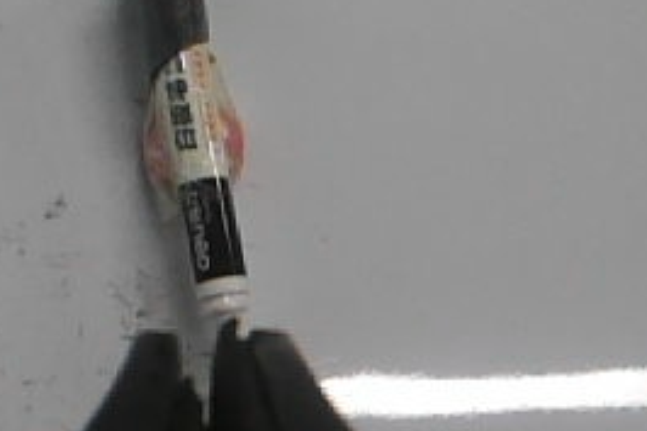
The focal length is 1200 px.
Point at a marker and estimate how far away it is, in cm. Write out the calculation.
Pixel: (193, 140)
Opposite edges: (146, 120), (235, 112)
Size in the image = √((235 − 146)² + (120 − 112)²) = 89 px
True size ≈ 2.6 cm
Depth = focal length × true size / size in the image = 1200 × 2.6 / 89 = 35.1 cm
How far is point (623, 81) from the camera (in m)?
0.368
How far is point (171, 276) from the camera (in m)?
0.353
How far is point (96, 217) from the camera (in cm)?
35.6
